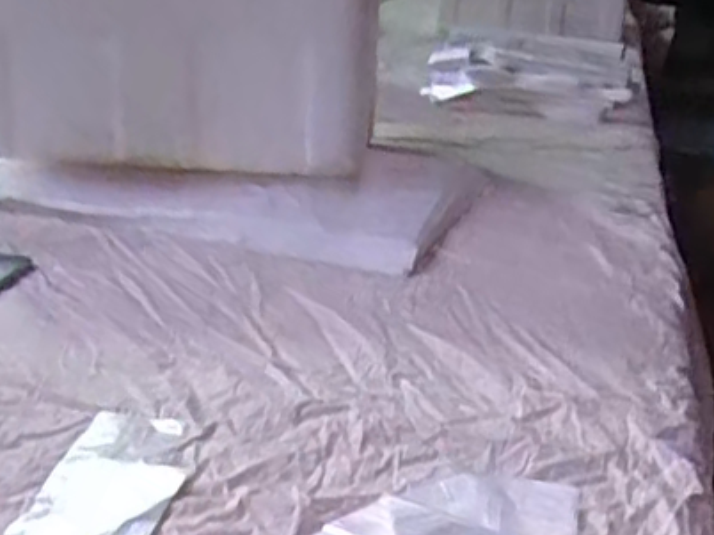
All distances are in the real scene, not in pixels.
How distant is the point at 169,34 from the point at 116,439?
20.66 inches

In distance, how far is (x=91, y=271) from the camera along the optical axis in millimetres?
938

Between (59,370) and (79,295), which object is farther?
(79,295)

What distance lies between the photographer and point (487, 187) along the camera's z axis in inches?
45.20

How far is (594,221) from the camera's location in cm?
106.7

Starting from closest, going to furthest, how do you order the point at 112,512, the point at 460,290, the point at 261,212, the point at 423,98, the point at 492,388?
1. the point at 112,512
2. the point at 492,388
3. the point at 460,290
4. the point at 261,212
5. the point at 423,98

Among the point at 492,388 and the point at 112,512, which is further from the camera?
the point at 492,388

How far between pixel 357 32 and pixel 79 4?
29.8 cm

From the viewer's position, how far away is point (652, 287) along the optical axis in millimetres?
914

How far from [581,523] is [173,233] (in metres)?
0.54

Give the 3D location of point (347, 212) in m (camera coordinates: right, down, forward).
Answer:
(-0.010, -0.056, 1.011)

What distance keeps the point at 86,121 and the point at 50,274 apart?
23.7 cm

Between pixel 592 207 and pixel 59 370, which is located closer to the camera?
pixel 59 370

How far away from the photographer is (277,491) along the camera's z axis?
621 millimetres

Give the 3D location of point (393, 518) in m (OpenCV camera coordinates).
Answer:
(0.021, 0.147, 0.584)

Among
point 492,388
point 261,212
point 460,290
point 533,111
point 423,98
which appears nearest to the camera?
point 492,388

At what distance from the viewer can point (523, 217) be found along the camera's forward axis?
3.445 ft

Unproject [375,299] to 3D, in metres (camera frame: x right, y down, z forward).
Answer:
(0.016, 0.028, 0.868)

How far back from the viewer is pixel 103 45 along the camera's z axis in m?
1.08

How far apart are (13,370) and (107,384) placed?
0.08 metres

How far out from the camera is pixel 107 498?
2.026ft

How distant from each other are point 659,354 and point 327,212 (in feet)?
1.20

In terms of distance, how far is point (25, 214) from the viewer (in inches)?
40.60
